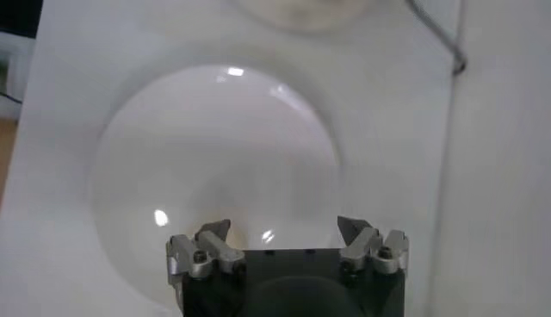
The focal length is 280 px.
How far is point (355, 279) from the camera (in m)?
0.142
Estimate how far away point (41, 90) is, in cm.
33.9
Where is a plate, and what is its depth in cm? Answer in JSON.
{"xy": [215, 154], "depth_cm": 37.8}
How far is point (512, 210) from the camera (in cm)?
35.0
